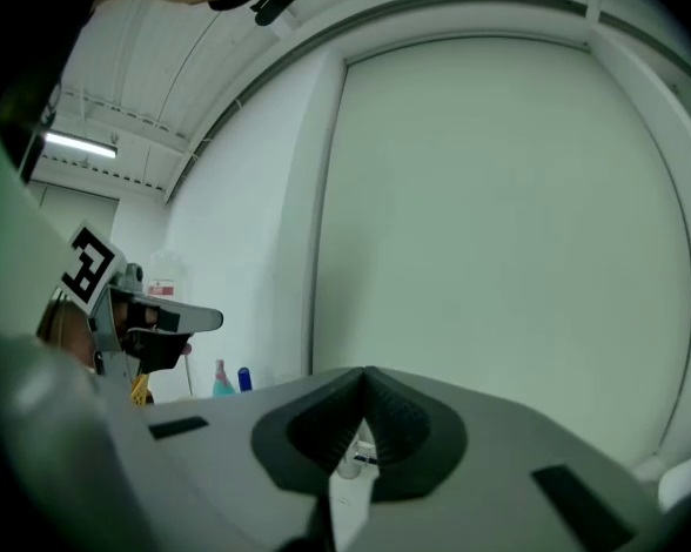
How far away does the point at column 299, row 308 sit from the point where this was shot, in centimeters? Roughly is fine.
55 cm

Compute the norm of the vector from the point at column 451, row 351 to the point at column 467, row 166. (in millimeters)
489 mm

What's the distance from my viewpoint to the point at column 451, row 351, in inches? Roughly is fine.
14 in

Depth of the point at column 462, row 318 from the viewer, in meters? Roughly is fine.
0.35 m

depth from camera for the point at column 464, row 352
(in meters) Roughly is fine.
0.34 m

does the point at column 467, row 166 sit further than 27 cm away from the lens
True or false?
true

